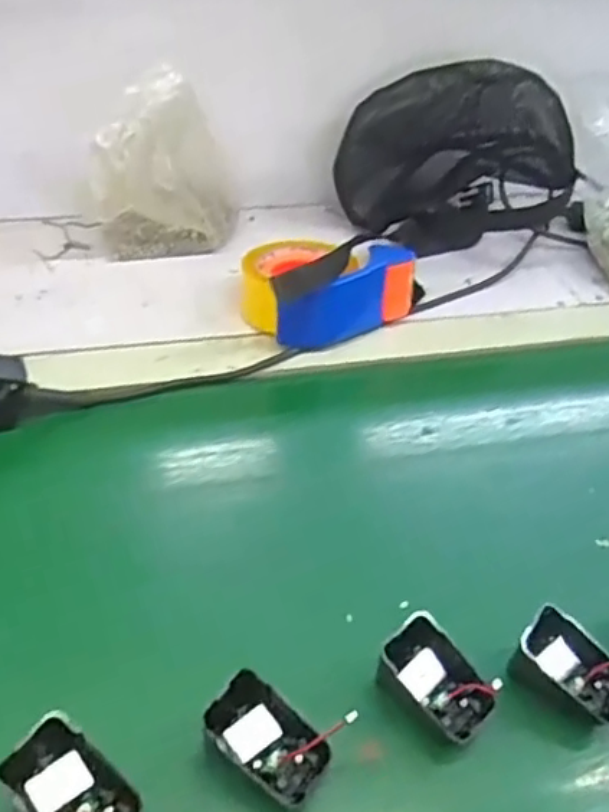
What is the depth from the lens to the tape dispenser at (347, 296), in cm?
74.4
